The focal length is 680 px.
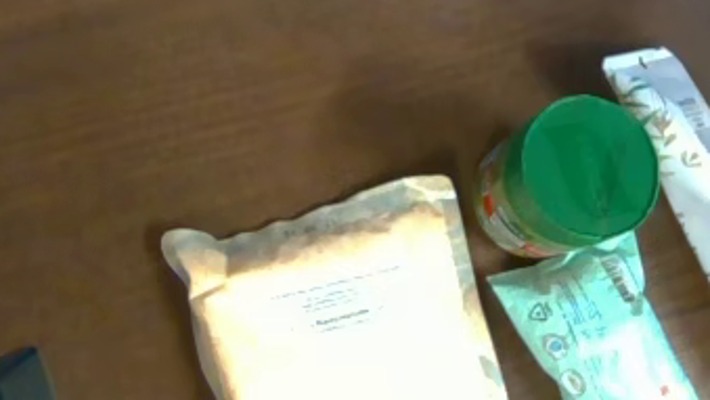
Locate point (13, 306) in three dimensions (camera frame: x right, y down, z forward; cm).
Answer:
(-16.4, 5.1, 34.1)

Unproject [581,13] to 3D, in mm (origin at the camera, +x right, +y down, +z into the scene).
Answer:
(139, -114, 402)

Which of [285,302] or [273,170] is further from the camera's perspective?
[273,170]

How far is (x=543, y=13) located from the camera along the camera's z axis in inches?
15.72

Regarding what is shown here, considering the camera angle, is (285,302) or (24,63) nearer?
(285,302)

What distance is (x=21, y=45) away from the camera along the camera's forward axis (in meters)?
0.365

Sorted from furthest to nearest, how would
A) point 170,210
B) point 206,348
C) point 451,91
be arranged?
point 451,91, point 170,210, point 206,348

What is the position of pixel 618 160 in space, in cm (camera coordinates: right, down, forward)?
(11.8, -1.8, 29.7)

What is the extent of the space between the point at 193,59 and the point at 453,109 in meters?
0.147

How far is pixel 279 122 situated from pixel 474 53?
0.120 m

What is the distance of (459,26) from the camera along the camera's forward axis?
0.392 metres

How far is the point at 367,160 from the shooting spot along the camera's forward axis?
37.2cm

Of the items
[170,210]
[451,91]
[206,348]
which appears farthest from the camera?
[451,91]

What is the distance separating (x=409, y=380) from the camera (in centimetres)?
33.5

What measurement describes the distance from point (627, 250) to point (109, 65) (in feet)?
0.954

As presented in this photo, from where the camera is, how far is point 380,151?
0.373 metres

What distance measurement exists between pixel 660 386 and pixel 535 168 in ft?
0.428

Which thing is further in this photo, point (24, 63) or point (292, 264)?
point (24, 63)

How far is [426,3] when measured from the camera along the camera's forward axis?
1.288 ft

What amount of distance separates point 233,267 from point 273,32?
0.443ft

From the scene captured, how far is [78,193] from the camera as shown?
35.4 cm

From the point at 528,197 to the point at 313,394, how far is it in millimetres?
135

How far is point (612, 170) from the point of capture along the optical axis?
11.67 inches
